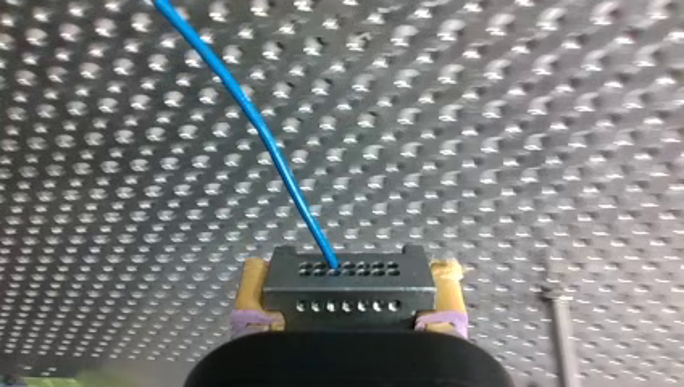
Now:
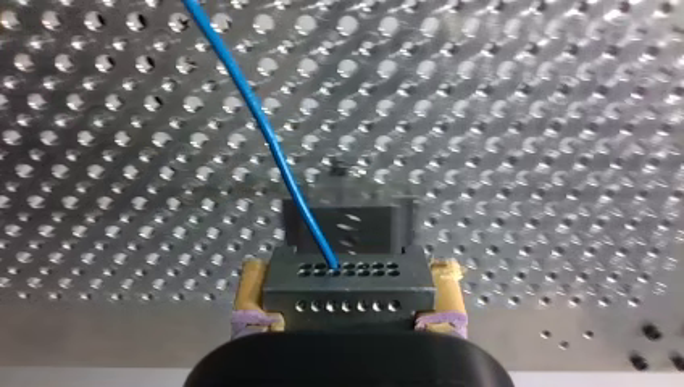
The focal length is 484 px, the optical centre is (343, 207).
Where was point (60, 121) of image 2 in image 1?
hidden
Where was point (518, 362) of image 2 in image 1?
out of view
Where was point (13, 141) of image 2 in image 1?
hidden
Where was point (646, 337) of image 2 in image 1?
out of view
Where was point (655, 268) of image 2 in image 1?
out of view
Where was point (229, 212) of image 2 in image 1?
hidden
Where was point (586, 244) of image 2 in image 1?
out of view
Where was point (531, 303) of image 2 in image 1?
out of view
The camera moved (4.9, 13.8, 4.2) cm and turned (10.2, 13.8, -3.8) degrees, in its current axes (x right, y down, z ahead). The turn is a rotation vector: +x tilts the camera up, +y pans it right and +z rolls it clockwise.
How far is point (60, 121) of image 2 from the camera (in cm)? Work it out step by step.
In image 1: hidden, so can't triangulate
Depth by eye ≈ 25.6 cm
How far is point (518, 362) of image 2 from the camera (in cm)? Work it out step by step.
In image 1: out of view, so can't triangulate
Depth by eye ≈ 34.9 cm
